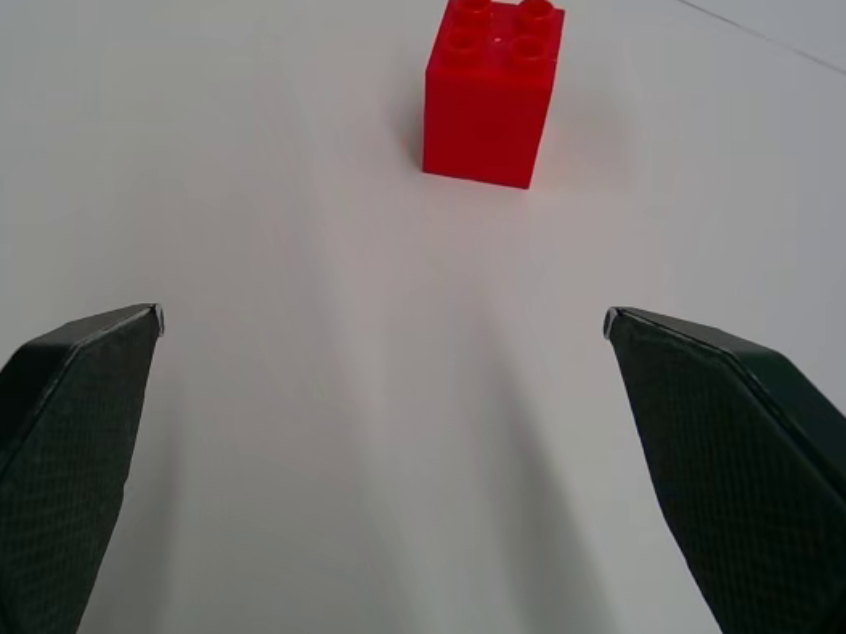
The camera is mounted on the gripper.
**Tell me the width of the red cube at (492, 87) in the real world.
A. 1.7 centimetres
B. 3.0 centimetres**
B. 3.0 centimetres

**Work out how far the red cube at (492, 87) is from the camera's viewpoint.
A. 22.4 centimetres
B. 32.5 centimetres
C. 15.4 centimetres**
C. 15.4 centimetres

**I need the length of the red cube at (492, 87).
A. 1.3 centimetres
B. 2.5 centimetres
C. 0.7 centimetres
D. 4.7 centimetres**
D. 4.7 centimetres

